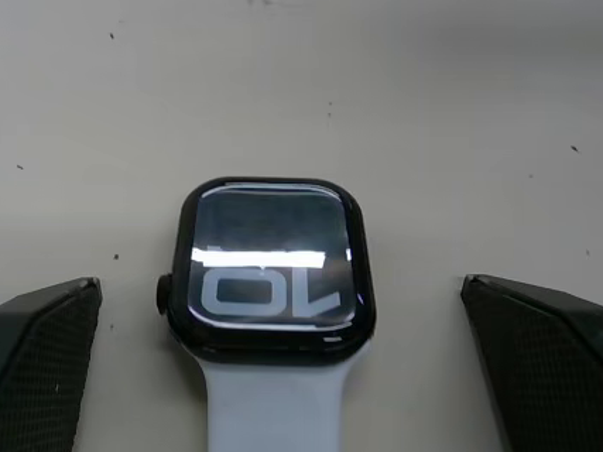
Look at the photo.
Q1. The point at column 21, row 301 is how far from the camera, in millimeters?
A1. 77 mm from the camera.

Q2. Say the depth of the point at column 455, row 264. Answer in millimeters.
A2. About 114 mm from the camera.

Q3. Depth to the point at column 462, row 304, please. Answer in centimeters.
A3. Its depth is about 10.7 cm.

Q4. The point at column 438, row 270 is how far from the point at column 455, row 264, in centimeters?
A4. Roughly 0.4 cm in a straight line.

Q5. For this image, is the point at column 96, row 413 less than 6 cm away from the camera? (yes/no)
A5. no

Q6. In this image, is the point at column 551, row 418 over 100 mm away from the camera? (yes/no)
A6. no

